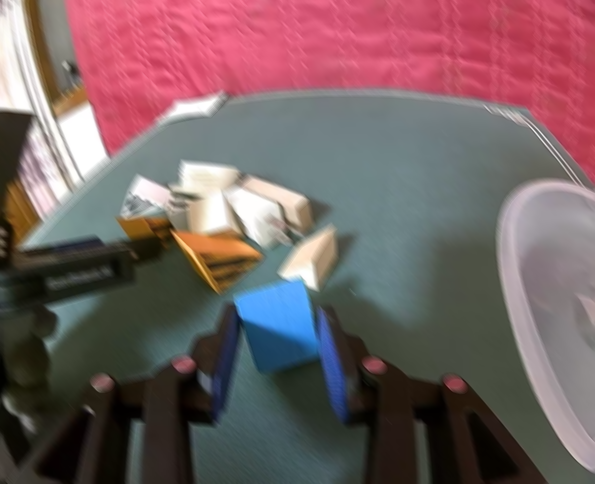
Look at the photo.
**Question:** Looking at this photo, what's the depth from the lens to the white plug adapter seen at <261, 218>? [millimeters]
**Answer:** around 180mm

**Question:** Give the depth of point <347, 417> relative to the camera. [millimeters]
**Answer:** around 65mm

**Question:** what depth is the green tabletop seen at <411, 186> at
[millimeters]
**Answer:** around 227mm

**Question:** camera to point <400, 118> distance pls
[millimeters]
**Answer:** around 336mm

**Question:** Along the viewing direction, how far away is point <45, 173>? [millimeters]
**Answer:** around 1239mm

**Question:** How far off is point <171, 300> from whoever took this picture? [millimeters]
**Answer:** around 173mm

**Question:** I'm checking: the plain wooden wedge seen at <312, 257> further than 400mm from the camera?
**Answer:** no

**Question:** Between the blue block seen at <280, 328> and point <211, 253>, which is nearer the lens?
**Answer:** the blue block seen at <280, 328>

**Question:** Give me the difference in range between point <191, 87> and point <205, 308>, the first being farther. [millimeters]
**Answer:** around 389mm

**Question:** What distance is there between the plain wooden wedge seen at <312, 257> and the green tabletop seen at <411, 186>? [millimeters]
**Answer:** around 131mm

